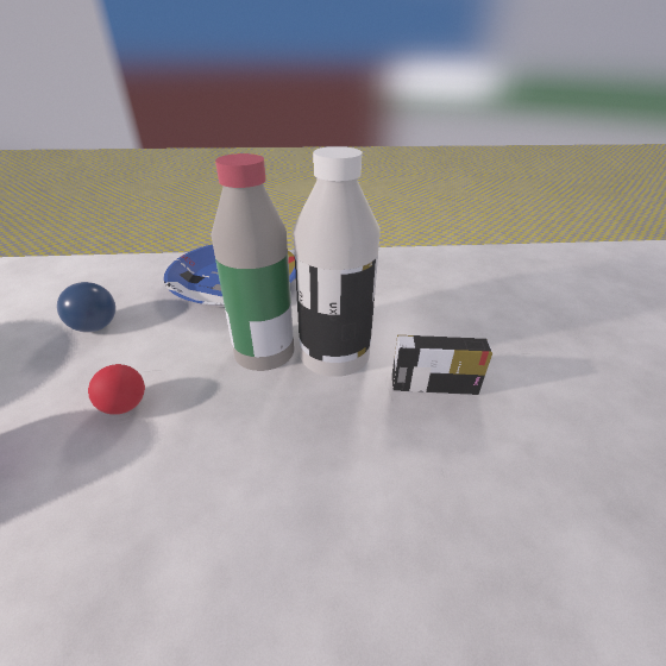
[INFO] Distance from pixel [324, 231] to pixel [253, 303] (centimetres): 8
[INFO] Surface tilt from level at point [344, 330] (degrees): 90
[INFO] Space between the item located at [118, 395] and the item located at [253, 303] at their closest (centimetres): 7
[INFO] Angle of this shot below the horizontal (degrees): 37
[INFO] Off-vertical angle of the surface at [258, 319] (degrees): 0
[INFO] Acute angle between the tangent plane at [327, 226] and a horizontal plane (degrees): 62
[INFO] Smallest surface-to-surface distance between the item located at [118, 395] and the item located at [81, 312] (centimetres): 8
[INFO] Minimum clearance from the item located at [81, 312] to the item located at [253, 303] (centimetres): 12
